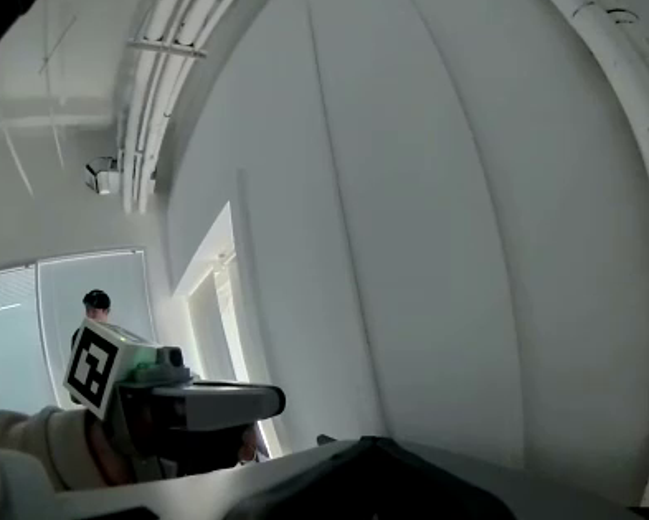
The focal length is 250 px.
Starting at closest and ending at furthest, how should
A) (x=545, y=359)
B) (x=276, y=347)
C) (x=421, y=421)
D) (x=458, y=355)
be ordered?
1. (x=545, y=359)
2. (x=458, y=355)
3. (x=421, y=421)
4. (x=276, y=347)

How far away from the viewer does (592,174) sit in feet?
0.687

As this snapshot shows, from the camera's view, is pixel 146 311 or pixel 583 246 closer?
pixel 583 246

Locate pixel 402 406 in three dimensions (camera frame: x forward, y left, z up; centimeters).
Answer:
(42.9, -15.1, -29.7)

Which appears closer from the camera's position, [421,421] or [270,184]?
[421,421]

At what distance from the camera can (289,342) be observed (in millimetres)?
739

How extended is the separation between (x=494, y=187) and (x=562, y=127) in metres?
0.130

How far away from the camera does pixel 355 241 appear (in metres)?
0.529

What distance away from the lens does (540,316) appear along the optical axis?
0.255m

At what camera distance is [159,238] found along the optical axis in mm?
2865

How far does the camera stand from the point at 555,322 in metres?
0.237

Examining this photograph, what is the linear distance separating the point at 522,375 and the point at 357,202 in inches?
17.45

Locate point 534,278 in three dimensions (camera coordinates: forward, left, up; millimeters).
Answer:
(266, -281, -12)

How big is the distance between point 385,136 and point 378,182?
9.3 centimetres

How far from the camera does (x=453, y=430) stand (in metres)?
0.339

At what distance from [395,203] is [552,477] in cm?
55.5

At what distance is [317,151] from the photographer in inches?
24.76

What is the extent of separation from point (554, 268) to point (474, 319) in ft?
0.458

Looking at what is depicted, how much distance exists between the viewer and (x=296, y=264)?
69.9 cm

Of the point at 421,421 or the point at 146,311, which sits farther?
the point at 146,311

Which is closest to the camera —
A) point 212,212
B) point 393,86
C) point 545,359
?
point 545,359

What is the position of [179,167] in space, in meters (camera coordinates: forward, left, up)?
(2.236, 1.341, 0.877)

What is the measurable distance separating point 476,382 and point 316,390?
462mm
